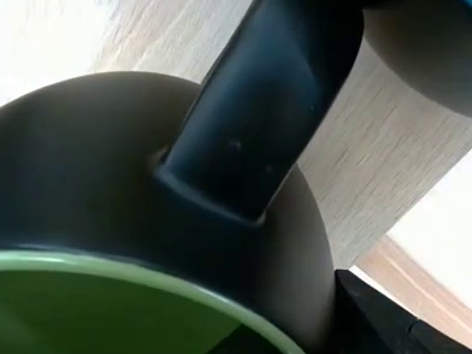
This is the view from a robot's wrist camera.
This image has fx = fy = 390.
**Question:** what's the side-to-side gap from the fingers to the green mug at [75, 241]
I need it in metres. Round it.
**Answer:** Left: 0.04 m

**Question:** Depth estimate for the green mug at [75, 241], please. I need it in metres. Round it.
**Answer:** Around 0.05 m

